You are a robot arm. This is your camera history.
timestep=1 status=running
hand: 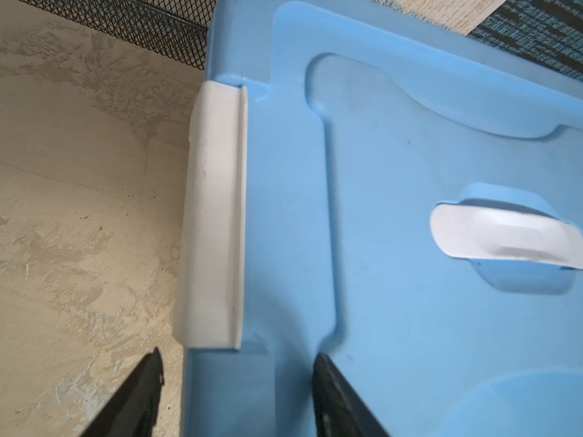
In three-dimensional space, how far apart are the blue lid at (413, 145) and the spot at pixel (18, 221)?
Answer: About 11.6 inches
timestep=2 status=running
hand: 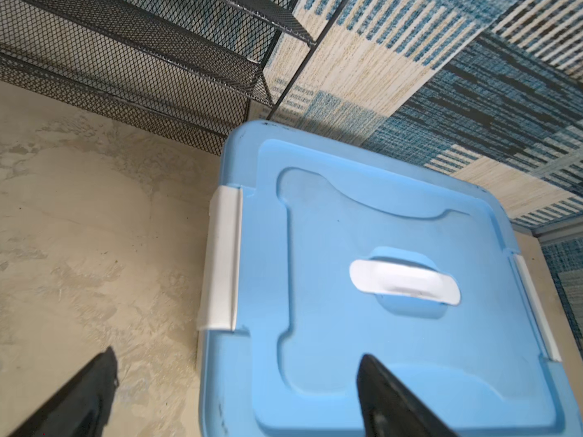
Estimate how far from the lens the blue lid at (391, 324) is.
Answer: About 9.1 inches
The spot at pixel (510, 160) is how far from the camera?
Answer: About 23.2 inches
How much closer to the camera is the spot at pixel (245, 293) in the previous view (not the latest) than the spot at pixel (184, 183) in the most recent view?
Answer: 11.2 inches
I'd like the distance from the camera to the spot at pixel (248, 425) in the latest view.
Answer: About 6.1 inches
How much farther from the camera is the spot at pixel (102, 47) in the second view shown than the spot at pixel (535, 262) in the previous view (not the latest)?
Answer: 6.2 inches
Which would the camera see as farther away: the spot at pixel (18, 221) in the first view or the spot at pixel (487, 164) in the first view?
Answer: The spot at pixel (18, 221) in the first view
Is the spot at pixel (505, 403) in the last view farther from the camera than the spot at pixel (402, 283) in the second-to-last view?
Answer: Yes
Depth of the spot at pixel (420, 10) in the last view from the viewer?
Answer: About 13.8 inches
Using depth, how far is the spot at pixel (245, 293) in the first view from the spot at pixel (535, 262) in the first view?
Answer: About 6.4 inches
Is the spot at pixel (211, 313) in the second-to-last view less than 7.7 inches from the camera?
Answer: Yes
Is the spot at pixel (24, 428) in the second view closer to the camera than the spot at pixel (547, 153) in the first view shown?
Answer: Yes
